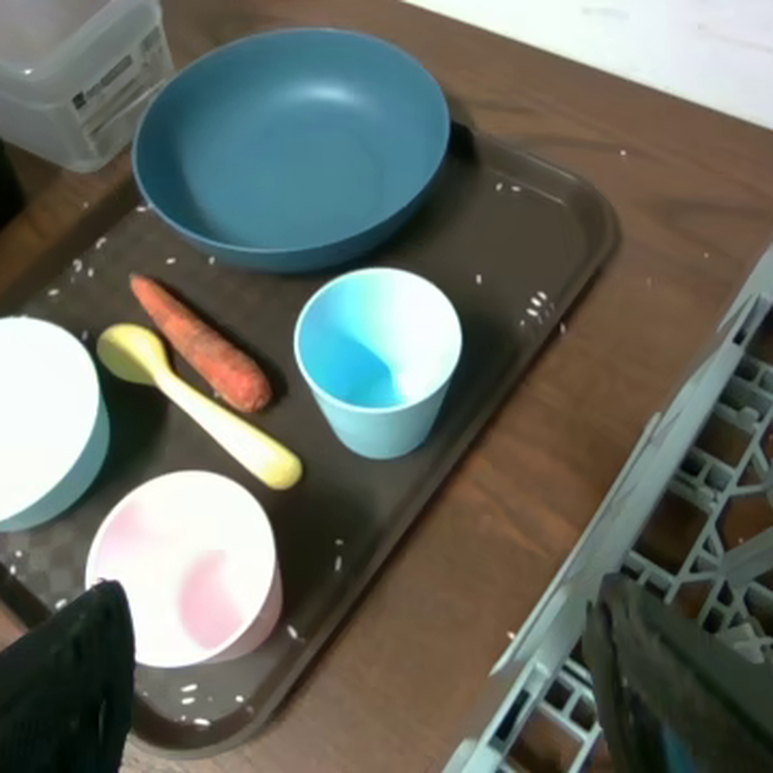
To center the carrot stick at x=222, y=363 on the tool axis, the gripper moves 7.1 cm left and 7.9 cm down.
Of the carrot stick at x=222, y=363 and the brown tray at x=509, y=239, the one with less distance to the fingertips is the carrot stick.
